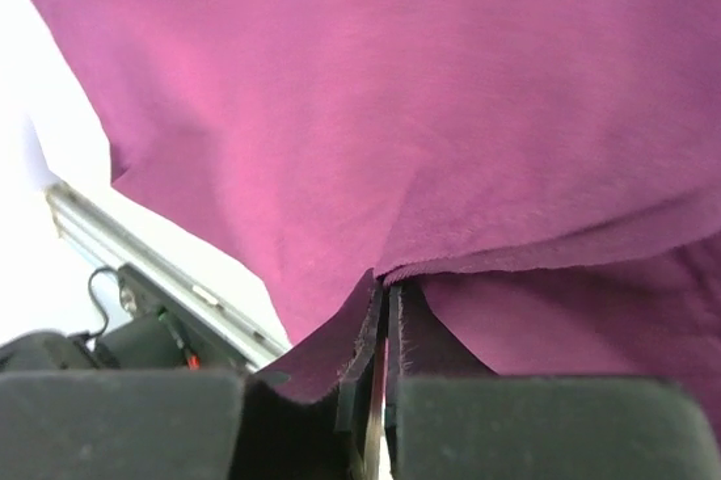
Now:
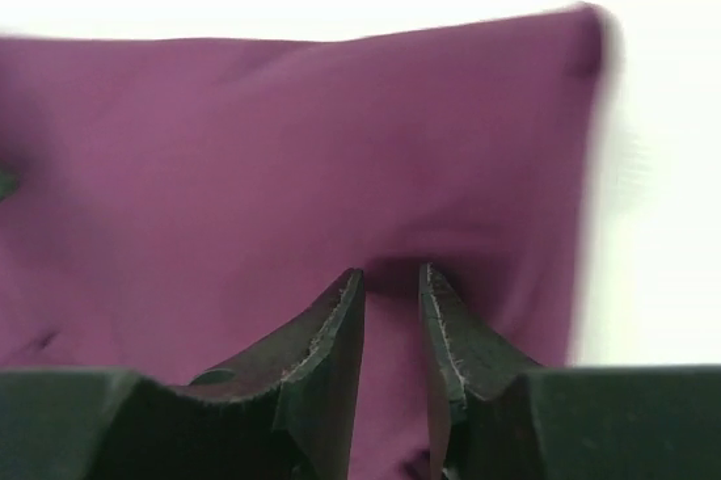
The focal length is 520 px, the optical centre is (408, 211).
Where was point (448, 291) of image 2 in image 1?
on the gripper
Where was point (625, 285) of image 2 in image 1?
out of view
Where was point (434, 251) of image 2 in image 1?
moved
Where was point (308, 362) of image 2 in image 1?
on the gripper
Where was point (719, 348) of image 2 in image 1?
out of view
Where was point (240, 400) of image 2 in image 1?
on the gripper
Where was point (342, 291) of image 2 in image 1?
on the gripper
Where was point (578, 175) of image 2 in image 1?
out of view
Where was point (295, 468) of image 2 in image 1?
on the gripper
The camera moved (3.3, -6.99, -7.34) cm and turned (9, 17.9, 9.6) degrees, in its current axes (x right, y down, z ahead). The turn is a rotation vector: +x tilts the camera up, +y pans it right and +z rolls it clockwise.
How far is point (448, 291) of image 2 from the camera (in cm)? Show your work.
Same point in image 1: it moves with the camera, so can't triangulate
Estimated depth ≈ 12.1 cm
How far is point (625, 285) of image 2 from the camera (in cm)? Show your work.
Same point in image 1: out of view, so can't triangulate
Estimated depth ≈ 19.5 cm
